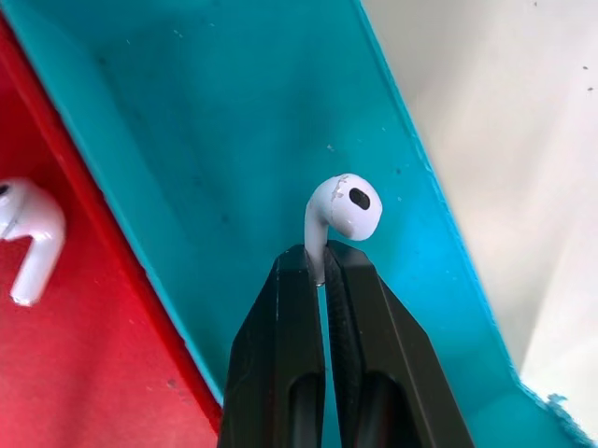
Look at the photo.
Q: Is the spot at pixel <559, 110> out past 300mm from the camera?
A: nope
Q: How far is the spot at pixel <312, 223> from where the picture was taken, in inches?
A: ~3.6in
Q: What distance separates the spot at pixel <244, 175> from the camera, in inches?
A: ~5.4in
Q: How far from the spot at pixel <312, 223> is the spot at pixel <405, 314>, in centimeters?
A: ~3.2cm
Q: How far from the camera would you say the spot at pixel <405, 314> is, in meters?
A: ~0.070m
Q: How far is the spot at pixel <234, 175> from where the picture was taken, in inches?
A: ~5.3in
